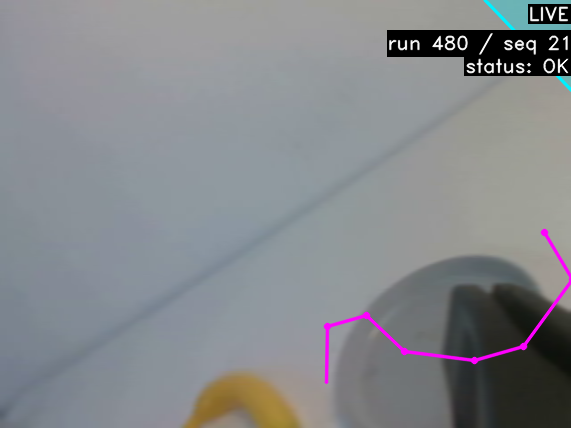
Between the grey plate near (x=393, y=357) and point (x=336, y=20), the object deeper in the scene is point (x=336, y=20).
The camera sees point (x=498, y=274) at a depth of 0.46 m.
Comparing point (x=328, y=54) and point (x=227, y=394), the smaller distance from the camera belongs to point (x=227, y=394).
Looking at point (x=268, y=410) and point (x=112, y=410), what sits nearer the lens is point (x=268, y=410).
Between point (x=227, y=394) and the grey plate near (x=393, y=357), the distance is 0.18 m.
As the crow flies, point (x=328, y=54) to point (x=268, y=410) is 0.49 m.
